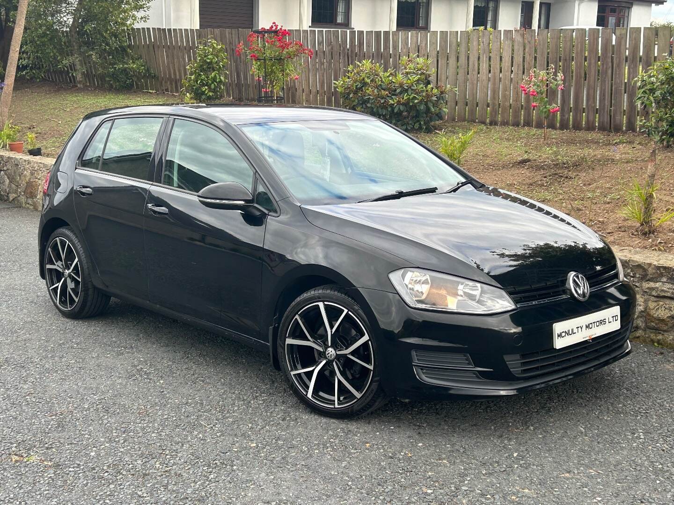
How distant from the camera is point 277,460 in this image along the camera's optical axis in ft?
11.8

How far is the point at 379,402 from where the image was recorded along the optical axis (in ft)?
12.9

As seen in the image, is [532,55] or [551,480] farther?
[532,55]

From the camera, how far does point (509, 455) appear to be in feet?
12.0

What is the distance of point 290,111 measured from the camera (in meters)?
5.20

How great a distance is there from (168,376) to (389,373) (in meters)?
1.62

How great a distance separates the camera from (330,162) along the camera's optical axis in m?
4.75

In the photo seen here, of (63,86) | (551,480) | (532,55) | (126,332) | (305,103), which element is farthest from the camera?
(63,86)

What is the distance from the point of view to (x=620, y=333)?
4.13 meters

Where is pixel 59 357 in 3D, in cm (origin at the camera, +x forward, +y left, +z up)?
(508, 184, -69)

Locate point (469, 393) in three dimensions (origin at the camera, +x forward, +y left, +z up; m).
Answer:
(3.65, -0.63, -0.67)

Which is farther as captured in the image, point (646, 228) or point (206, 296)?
point (646, 228)

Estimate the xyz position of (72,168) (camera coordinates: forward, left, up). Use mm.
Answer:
(5805, 1996, 638)

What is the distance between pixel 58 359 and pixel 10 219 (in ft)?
20.1

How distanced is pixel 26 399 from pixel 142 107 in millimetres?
2237

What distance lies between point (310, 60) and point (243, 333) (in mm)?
12262

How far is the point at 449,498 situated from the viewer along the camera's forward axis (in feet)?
10.6

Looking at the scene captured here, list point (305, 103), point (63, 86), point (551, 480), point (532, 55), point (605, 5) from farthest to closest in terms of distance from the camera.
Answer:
point (605, 5), point (63, 86), point (305, 103), point (532, 55), point (551, 480)

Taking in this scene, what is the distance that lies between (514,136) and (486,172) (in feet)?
8.67

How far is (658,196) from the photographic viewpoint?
7453 mm

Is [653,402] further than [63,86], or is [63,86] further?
[63,86]

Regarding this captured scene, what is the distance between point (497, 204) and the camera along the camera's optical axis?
466 cm

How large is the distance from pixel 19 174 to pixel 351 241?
9094 mm
